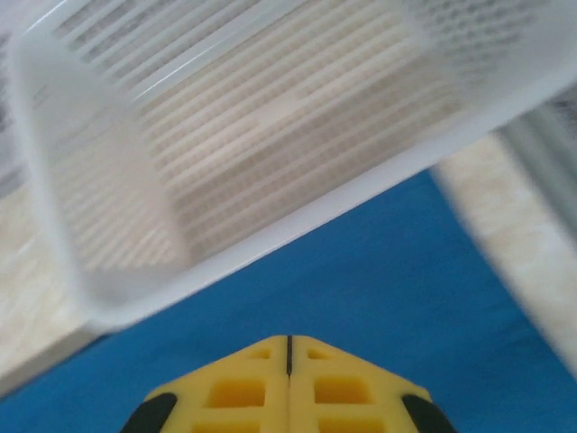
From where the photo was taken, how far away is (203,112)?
344 millimetres

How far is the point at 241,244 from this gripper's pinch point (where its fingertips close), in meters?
0.12

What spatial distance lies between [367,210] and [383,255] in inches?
1.51

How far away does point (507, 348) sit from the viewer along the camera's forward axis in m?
0.25

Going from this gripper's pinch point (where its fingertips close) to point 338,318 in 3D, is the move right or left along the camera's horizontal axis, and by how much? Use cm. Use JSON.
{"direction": "right", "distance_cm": 3.9}

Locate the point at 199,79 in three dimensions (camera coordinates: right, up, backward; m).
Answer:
(-0.088, 0.140, -0.351)

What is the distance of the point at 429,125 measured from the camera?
287 millimetres

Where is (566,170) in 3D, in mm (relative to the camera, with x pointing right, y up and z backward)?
(207, 37, -262)

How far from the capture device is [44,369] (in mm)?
348

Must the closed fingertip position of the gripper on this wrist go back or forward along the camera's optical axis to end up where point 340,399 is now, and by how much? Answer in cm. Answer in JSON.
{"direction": "back", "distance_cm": 2.0}

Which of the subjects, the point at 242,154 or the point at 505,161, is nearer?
the point at 505,161

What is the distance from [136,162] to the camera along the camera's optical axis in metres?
0.34

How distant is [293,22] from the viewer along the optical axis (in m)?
0.33

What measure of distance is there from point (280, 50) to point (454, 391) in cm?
32.0

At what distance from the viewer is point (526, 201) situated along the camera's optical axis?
26.4 centimetres

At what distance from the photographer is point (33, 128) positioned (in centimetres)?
26.7

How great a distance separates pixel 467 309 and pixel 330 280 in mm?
103

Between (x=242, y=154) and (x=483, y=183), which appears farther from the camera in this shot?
(x=242, y=154)

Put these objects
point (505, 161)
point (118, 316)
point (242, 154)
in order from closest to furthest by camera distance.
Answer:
1. point (118, 316)
2. point (505, 161)
3. point (242, 154)

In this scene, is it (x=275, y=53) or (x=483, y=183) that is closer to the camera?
(x=483, y=183)

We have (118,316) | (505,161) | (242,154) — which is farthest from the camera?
(242,154)

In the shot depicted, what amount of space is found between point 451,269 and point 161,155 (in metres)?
0.28

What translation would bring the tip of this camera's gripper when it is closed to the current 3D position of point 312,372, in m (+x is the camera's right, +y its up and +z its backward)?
(0.004, 0.005, 0.022)

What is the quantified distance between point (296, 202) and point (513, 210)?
0.17 m

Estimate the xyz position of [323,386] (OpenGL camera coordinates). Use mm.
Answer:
(7, -34, -72)

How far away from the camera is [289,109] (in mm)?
321
